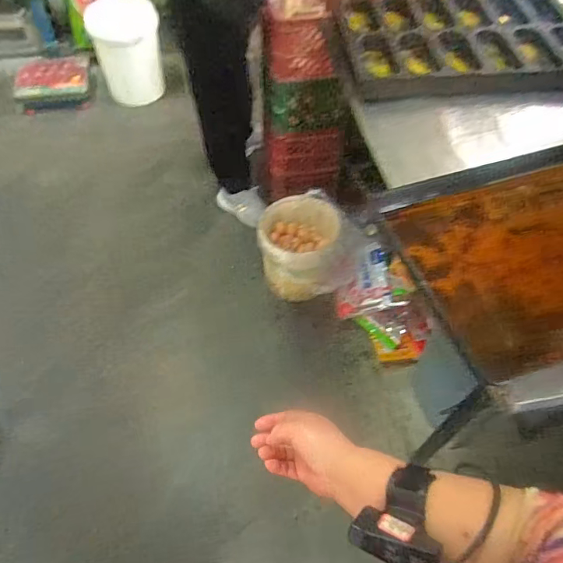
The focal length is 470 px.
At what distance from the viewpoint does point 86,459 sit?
4.162 feet

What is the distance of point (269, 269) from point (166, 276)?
416 mm

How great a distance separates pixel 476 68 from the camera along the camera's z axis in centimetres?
114.0

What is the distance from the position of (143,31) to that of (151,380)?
1647 mm

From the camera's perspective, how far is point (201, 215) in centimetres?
195.5

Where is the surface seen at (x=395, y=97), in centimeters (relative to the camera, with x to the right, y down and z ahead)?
(25.3, -40.0, 110.2)

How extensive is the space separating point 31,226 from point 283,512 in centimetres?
146.2

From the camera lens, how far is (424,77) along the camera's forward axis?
1.106 metres

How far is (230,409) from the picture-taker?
137.5 centimetres

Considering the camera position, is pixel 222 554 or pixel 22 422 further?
pixel 22 422

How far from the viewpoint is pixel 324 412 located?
1451 mm

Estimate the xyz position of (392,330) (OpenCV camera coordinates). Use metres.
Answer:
(0.363, 0.167, 1.533)

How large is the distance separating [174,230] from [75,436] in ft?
2.994

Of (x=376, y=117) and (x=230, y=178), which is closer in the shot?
(x=376, y=117)

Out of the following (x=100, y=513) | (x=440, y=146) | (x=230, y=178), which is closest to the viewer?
(x=440, y=146)

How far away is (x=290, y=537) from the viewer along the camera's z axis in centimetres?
117.0

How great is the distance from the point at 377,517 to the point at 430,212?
602mm

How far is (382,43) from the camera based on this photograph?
119.2 centimetres

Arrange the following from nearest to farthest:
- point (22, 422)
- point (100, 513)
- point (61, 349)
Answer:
point (100, 513), point (22, 422), point (61, 349)

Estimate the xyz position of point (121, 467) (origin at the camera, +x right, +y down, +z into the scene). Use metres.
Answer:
(-0.455, 0.530, 1.257)

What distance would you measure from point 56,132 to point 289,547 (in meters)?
2.125

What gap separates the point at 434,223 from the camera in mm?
852

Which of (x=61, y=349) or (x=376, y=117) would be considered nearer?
(x=376, y=117)
